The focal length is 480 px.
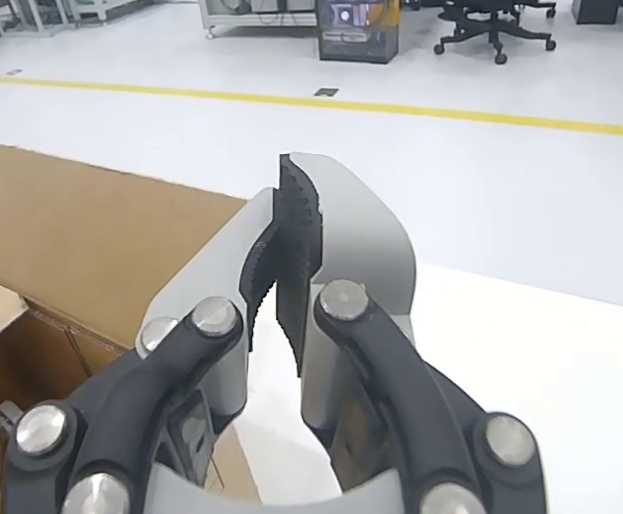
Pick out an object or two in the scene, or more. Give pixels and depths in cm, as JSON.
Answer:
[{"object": "box", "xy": [86, 222], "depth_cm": 35.2}]

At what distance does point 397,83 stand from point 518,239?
1.345 metres

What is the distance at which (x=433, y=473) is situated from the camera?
0.067 metres

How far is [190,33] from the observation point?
363.5 cm

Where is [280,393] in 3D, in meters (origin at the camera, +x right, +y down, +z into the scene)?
(-0.033, 0.135, 0.484)

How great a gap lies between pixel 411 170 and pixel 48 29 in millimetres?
4188

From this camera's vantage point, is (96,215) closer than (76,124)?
Yes

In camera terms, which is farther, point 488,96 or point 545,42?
point 545,42

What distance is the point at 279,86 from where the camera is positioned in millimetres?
2620

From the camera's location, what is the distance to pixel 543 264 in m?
1.444

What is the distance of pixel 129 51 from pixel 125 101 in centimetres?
104.2

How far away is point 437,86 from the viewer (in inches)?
95.88

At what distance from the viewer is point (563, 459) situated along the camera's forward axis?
0.413 meters

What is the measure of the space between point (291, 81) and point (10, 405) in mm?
2485

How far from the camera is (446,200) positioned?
5.610ft

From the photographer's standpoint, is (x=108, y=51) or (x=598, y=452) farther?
(x=108, y=51)

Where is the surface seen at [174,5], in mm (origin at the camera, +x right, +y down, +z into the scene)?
(-1407, -2525, 4477)

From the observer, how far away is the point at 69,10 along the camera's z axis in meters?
4.185
